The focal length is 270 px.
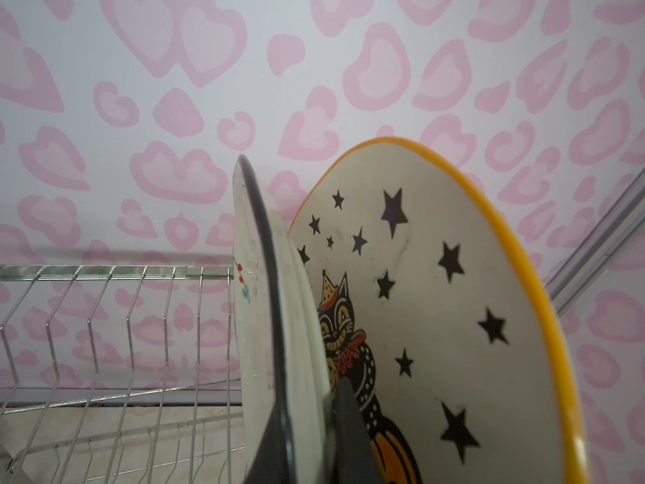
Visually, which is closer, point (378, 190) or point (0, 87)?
point (378, 190)

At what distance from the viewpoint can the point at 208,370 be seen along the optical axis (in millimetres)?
466

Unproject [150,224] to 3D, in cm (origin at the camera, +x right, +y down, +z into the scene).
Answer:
(-21.2, -2.0, 32.3)

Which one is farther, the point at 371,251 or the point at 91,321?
the point at 91,321

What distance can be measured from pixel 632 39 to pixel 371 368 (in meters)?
0.430

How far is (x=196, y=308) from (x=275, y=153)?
248 millimetres

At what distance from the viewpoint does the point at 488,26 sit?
27.8cm

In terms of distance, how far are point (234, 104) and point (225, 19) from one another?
65 mm

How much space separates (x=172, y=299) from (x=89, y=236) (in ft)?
0.414

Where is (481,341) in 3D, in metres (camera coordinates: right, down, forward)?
(0.049, 0.029, 0.086)

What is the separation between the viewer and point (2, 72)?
0.233 meters

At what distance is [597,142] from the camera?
0.355 metres

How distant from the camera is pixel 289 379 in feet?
0.240

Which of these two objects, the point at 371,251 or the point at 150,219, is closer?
the point at 371,251

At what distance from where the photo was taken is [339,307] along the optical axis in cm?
17.1

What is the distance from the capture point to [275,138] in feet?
0.981

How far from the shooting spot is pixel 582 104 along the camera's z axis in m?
0.328
